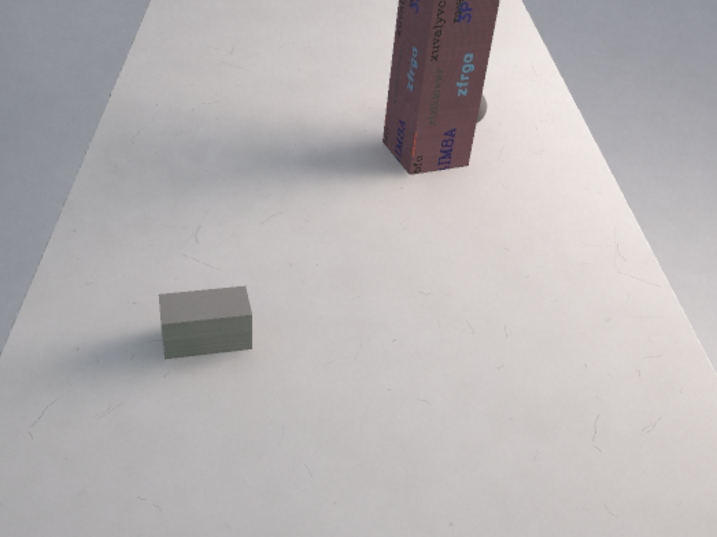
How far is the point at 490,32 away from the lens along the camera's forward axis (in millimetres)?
767

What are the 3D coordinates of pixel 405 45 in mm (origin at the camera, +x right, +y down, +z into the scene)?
(44, -212, 792)

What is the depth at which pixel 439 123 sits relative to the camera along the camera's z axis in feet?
2.656

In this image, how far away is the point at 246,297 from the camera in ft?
2.023

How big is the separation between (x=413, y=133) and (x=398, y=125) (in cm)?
3.4

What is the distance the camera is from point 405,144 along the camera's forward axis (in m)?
0.831

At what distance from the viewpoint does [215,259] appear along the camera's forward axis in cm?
70.4

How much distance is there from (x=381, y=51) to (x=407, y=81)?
0.929 ft

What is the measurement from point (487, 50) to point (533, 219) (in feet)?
0.541

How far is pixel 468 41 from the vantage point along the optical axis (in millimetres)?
764

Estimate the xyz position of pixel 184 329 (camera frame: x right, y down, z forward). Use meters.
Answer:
(-0.124, 0.043, 0.595)

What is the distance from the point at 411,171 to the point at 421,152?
0.022 m

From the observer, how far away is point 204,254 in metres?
0.709

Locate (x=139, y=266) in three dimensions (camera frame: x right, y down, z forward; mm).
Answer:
(-181, -2, 689)

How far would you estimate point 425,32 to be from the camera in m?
0.749

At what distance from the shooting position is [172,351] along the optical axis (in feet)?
1.987
